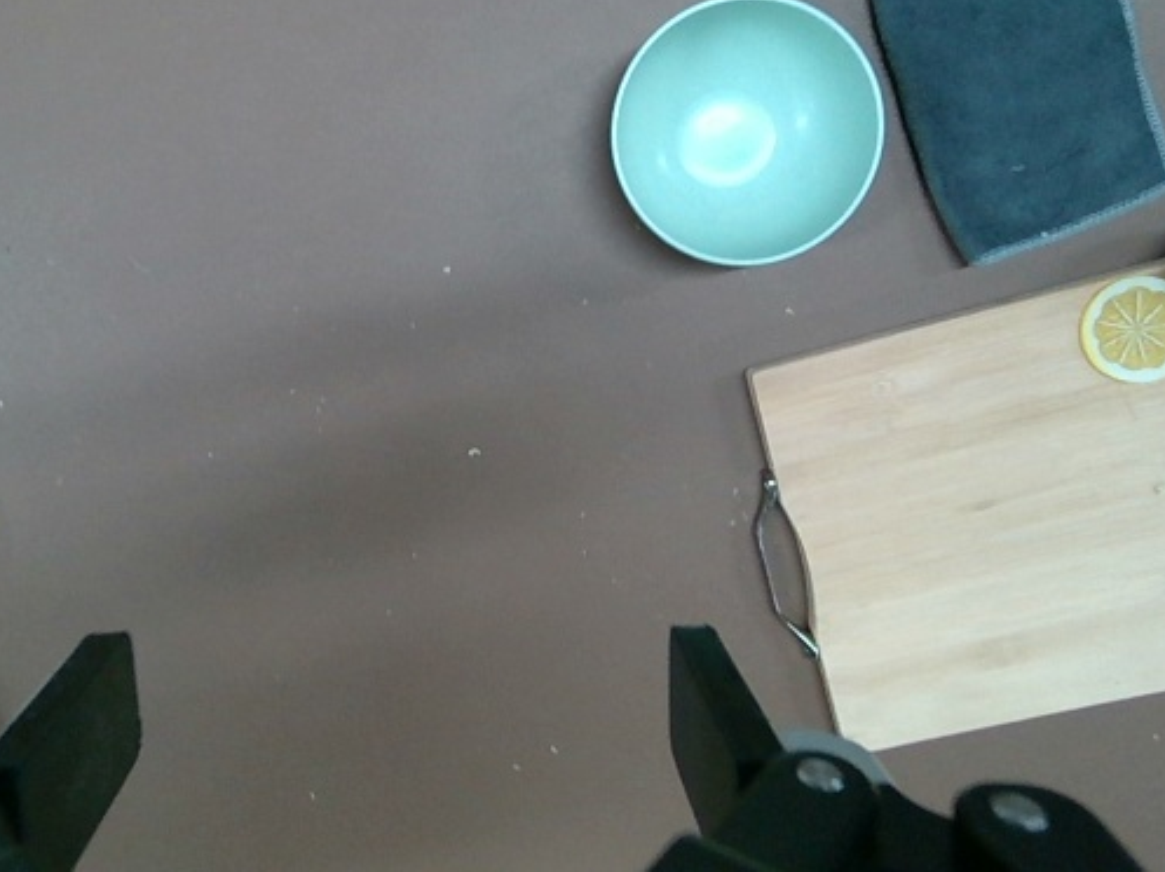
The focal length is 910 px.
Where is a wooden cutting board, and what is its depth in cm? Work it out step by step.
Location: (999, 507)
Edges: (966, 314), (1065, 709)
Apparent size = √((1065 - 966)² + (709 - 314)²) = 407 px
True size ≈ 23.9 cm
Distance = focal length × true size / apparent size = 910 × 23.9 / 407 = 53.4 cm
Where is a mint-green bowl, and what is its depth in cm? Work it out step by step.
Location: (748, 123)
Edges: (612, 130), (882, 130)
Apparent size = 882 - 612 = 270 px
True size ≈ 13.2 cm
Distance = focal length × true size / apparent size = 910 × 13.2 / 270 = 44.5 cm
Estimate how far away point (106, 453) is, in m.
0.55
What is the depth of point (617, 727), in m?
0.55
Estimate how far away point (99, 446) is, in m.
0.55
